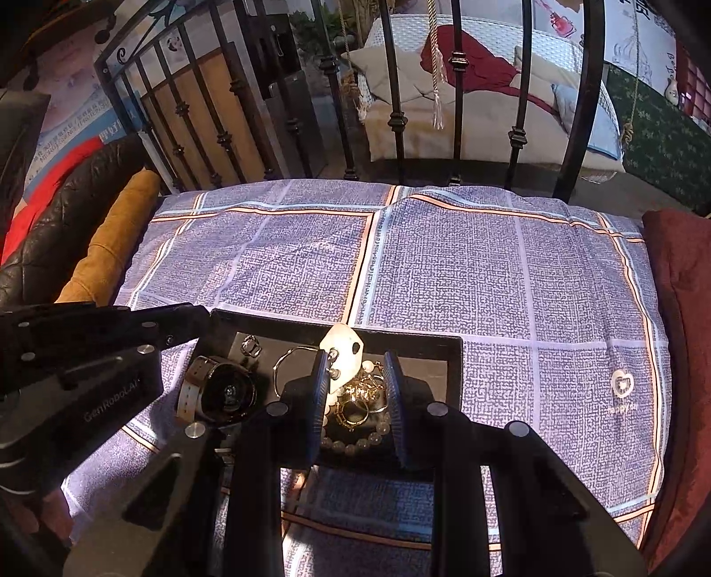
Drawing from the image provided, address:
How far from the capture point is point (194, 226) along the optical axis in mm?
360

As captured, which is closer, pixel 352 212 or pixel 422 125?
pixel 352 212

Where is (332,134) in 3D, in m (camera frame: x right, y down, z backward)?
(-0.133, -0.909, -1.440)

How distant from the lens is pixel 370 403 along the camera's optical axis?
0.189m

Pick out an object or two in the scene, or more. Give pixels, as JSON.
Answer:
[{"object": "pearl bracelet", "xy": [356, 437]}]

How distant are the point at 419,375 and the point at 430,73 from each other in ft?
4.172

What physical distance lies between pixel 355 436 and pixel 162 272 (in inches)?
12.66

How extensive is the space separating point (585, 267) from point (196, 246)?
47.3 centimetres

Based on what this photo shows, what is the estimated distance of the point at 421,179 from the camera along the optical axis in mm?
1057

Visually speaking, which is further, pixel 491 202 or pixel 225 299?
pixel 491 202

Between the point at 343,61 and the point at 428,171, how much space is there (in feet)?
1.928

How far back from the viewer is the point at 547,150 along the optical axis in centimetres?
69.0

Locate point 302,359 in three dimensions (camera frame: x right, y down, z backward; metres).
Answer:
(-0.043, 0.060, -0.219)

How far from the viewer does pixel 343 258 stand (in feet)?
0.897

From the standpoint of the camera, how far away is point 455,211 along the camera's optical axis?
28.5cm

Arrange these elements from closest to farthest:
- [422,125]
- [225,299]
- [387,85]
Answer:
[225,299] → [422,125] → [387,85]

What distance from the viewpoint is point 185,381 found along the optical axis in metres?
0.156

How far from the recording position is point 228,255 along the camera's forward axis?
0.300m
